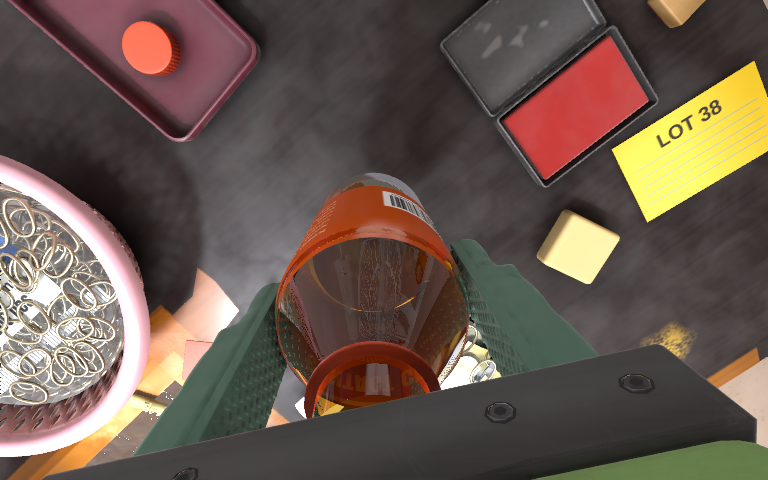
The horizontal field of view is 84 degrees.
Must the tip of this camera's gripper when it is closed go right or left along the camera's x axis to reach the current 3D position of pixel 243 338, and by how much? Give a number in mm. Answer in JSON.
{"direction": "left", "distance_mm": 40}

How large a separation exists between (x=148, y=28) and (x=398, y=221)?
10.75 inches

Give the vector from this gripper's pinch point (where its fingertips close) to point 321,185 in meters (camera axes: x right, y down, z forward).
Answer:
(-0.048, -0.067, 0.177)

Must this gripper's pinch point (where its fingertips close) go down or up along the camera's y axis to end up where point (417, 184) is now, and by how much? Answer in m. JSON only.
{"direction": "up", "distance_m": 0.068}

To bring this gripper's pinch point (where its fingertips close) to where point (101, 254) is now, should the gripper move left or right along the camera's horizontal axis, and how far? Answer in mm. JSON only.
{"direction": "left", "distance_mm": 183}

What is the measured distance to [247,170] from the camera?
35.6 centimetres

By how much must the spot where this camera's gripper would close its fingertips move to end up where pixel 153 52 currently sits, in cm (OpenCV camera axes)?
(-16.3, -15.7, 12.5)

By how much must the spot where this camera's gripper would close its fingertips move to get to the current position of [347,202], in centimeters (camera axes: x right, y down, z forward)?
(-1.1, -3.7, 0.5)

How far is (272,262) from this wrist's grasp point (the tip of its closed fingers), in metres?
0.216

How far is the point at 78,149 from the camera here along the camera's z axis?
34.7cm

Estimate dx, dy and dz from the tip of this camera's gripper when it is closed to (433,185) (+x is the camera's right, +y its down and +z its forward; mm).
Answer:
(47, -67, 180)

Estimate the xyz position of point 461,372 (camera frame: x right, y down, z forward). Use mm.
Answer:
(71, 121, 386)

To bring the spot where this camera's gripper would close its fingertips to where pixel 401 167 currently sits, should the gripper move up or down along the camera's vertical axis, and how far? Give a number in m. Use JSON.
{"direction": "up", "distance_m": 0.082}

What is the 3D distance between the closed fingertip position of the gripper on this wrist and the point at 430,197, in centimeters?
19.7

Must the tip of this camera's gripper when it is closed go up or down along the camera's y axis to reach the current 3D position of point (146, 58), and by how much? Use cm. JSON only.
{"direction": "up", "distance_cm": 15.3}

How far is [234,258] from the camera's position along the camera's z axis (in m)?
0.377

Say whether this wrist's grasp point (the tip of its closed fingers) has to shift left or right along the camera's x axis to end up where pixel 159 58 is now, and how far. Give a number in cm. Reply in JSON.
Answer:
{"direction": "left", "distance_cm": 16.0}

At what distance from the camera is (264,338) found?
0.144m
